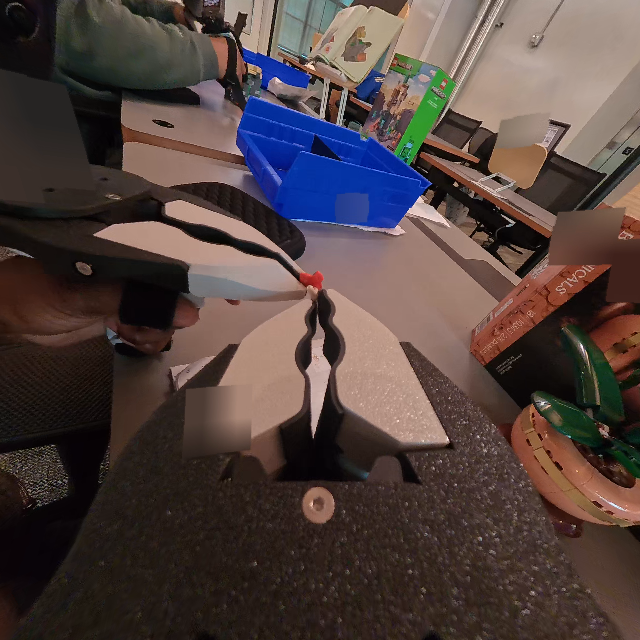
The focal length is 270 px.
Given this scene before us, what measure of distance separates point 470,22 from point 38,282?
6.901m

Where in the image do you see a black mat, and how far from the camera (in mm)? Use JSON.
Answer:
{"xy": [249, 214], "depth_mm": 363}

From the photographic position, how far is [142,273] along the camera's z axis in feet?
0.364

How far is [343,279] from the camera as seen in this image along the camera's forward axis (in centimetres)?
36.6

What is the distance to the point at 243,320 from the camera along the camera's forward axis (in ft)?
0.840

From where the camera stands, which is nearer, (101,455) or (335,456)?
(335,456)

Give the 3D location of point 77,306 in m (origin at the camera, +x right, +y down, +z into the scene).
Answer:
(-0.119, -0.006, 0.131)

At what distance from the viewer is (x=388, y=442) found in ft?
0.210

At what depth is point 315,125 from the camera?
20.50 inches

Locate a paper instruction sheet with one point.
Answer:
(194, 372)

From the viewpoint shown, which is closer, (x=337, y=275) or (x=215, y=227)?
(x=215, y=227)

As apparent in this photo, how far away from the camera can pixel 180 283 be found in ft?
0.386

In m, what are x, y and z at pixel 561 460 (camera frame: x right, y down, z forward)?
(0.158, 0.092, 0.175)

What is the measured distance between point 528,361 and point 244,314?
0.307 metres

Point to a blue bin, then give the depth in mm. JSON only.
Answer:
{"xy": [329, 183], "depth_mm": 399}

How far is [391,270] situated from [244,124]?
36.0 centimetres

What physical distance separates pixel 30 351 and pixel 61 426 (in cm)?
7.8

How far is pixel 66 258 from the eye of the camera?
0.337 feet

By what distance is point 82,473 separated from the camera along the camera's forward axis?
0.297m

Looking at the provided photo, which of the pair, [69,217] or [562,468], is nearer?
[69,217]
